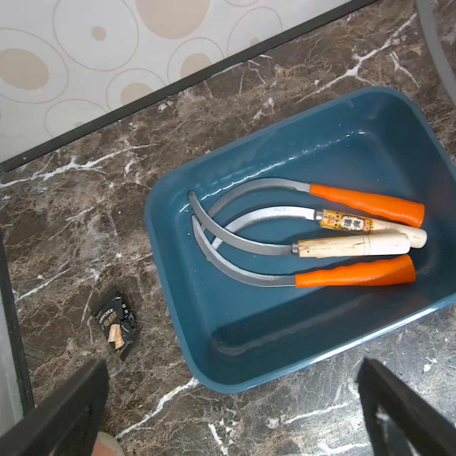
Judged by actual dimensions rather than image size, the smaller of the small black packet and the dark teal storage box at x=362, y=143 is the small black packet.
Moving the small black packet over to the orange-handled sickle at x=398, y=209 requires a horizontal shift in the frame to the right.
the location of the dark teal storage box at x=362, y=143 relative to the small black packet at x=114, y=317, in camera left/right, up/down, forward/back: 34.4 cm right, 22.5 cm up and 2.7 cm forward
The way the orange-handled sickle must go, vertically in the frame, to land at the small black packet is down.
